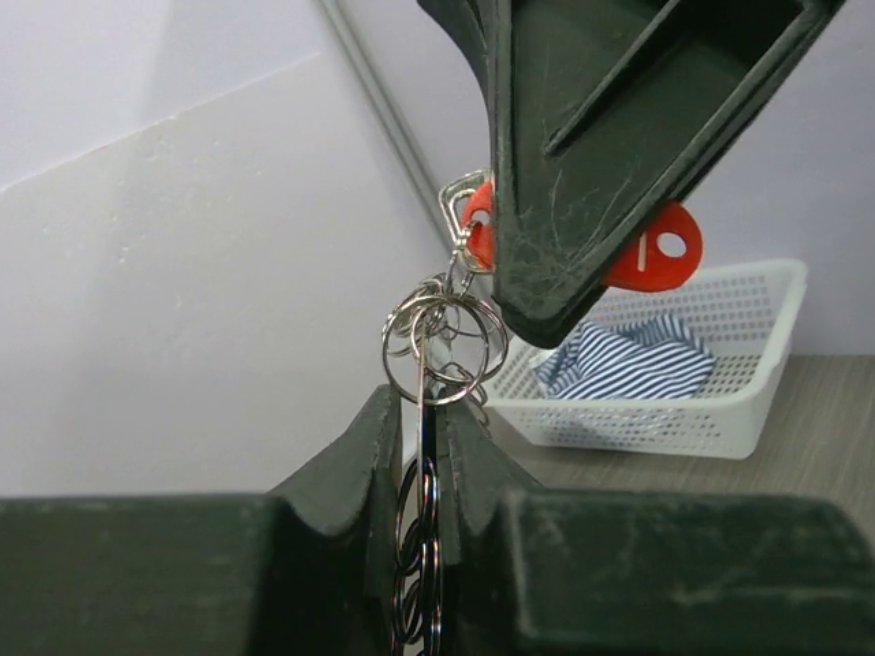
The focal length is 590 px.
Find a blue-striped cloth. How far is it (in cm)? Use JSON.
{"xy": [640, 361], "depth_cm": 73.5}
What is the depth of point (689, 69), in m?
0.118
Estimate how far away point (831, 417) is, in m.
0.579
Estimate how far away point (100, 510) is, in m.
0.034
